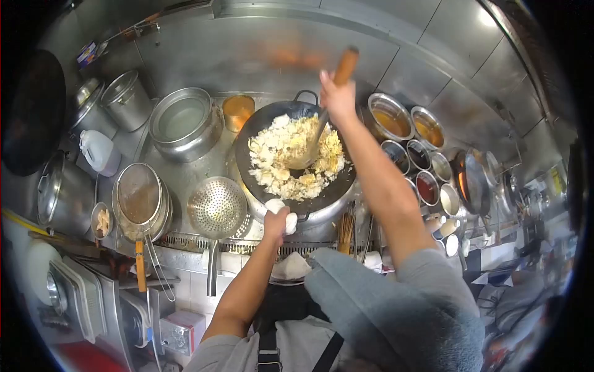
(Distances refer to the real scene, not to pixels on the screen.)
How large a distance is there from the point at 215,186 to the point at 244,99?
428 millimetres

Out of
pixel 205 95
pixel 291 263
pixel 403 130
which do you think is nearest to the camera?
pixel 291 263

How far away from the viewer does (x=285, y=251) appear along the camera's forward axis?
29.31 inches

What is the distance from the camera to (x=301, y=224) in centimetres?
79.7

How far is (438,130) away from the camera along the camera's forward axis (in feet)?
2.828

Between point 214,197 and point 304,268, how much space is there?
0.439m

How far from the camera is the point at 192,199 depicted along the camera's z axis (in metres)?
0.673

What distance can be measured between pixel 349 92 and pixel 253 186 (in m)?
0.439

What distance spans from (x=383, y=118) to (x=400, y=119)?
110 mm

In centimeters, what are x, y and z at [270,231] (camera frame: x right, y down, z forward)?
(-6.0, 11.4, 49.6)

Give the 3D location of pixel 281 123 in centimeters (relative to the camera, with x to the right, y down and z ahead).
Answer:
(-4.6, -25.8, 72.4)

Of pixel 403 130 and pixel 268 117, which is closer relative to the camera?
pixel 268 117

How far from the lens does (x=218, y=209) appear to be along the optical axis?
0.723 m

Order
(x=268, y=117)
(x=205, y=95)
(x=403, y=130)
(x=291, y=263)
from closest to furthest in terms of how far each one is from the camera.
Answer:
1. (x=291, y=263)
2. (x=268, y=117)
3. (x=205, y=95)
4. (x=403, y=130)

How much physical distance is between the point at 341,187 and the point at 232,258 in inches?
18.91

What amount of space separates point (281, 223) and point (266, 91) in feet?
2.617

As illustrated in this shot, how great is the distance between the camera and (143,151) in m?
0.787

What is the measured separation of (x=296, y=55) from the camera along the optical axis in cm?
86.9

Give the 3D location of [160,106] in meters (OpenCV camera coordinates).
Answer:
(-0.651, -0.401, 0.705)

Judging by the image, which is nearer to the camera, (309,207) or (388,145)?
(309,207)

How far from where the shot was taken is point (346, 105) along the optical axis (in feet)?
1.097

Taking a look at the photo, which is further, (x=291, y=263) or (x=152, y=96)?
(x=152, y=96)

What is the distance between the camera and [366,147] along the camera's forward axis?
344 millimetres
